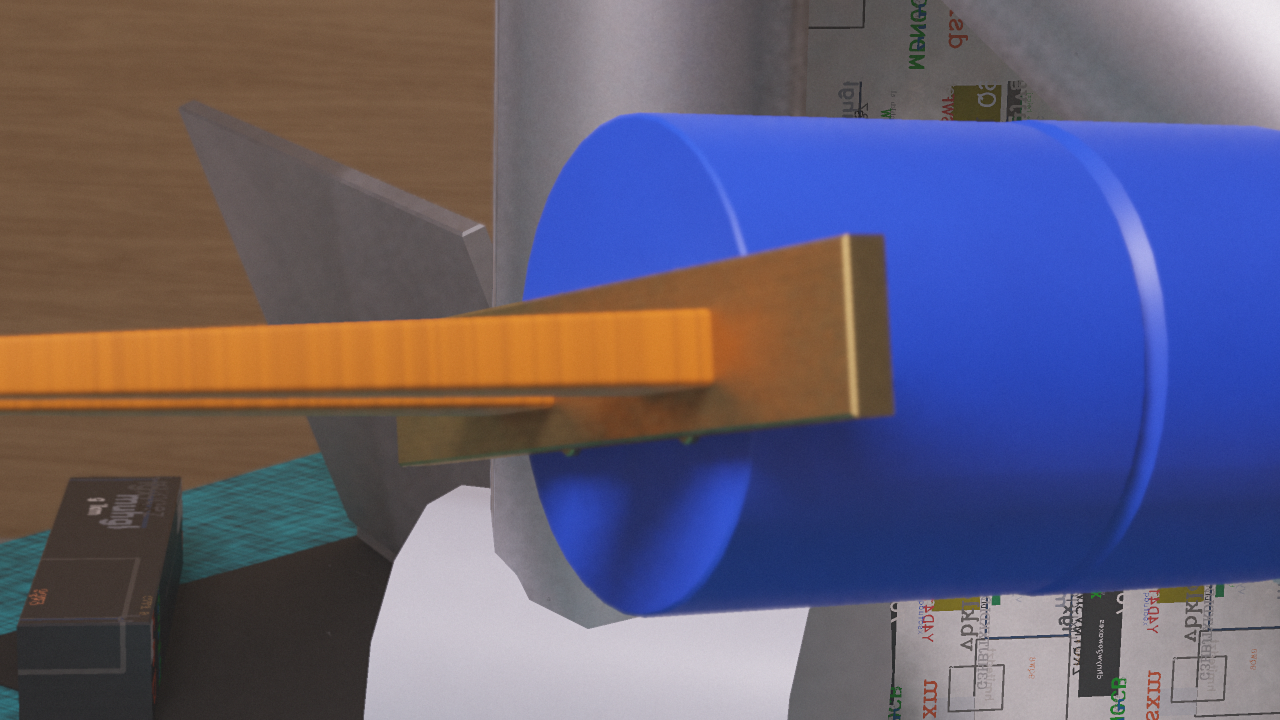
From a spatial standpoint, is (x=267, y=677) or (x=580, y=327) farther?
(x=267, y=677)

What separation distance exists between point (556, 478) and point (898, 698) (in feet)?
1.085

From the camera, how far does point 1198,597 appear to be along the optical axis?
29.78 inches

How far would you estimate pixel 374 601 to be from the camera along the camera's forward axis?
1157mm

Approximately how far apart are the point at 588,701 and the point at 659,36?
14.2 cm

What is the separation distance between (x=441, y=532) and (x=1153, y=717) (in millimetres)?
201

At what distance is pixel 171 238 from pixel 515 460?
3667mm

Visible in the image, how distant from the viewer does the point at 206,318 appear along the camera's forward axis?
4279 mm

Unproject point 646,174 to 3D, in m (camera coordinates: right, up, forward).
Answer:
(0.001, 0.025, 0.408)

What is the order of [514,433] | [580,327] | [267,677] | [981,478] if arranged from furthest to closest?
[267,677] > [514,433] > [981,478] > [580,327]

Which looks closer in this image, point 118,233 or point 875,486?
point 875,486

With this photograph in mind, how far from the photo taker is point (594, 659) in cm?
64.5

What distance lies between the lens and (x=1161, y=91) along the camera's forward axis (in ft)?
1.691

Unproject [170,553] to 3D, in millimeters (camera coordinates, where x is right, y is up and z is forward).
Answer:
(-173, -71, 1116)

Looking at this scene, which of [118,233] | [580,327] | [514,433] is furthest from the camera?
[118,233]

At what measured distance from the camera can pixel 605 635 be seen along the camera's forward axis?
0.647 meters

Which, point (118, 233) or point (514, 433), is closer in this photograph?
point (514, 433)

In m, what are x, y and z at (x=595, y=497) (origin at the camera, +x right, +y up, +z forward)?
(-0.006, -0.019, 0.423)

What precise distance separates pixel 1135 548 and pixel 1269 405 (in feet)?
0.090

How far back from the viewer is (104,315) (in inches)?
169.27

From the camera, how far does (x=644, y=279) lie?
397 mm

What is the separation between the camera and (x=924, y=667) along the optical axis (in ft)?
2.453

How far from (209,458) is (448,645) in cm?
371.3
